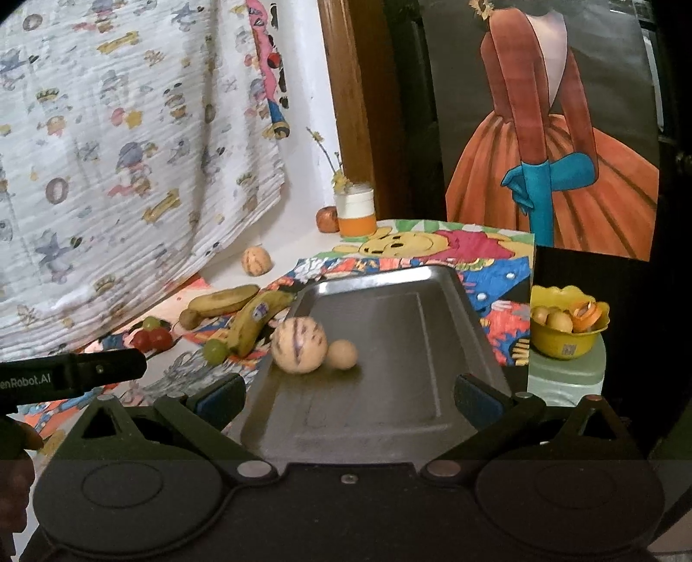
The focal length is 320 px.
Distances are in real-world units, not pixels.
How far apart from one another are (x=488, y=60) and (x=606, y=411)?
2.797ft

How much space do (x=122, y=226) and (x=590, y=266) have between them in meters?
1.001

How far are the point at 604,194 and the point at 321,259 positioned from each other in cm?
69.6

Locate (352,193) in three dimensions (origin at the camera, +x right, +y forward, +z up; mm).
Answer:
(6, 617, 205)

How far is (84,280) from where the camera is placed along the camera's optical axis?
0.328 meters

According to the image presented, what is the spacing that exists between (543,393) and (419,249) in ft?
1.418

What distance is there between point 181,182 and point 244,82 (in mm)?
242

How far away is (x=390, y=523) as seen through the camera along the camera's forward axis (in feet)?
0.138

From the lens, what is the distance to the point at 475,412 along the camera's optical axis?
0.340 feet

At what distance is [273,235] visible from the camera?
0.661 meters

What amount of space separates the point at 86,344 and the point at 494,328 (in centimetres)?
53.1

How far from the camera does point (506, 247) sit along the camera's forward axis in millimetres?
509

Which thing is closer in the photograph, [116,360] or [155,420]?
[155,420]

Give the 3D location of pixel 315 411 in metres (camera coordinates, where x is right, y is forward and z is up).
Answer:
(-0.028, 0.247, -0.091)

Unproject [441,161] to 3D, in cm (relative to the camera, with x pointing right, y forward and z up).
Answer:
(24.8, 79.2, 36.7)

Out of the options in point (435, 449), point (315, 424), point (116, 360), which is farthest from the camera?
point (315, 424)

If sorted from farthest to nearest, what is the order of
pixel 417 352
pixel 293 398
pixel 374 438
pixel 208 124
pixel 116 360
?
pixel 208 124, pixel 417 352, pixel 293 398, pixel 374 438, pixel 116 360

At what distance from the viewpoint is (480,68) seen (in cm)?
60.7

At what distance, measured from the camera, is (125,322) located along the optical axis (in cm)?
40.2

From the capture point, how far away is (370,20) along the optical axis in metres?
0.583

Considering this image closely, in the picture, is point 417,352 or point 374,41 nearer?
point 417,352

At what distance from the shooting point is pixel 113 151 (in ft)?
1.069
